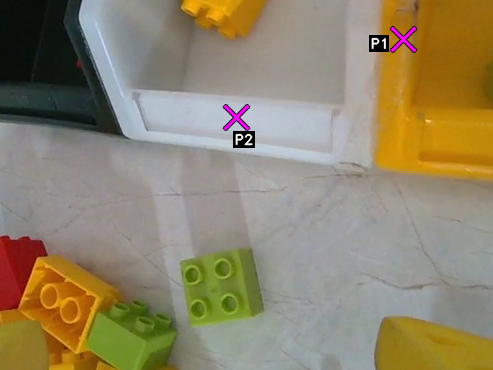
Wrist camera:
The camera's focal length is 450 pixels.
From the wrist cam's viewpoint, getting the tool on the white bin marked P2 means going up.
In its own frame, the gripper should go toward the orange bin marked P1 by 2.3 inches to the right and 2.0 inches up.
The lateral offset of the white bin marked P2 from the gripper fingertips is 0.5 inches to the right.
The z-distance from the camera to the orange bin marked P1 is 5.3 inches.
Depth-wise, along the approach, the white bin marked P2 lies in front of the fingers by 4.5 inches.
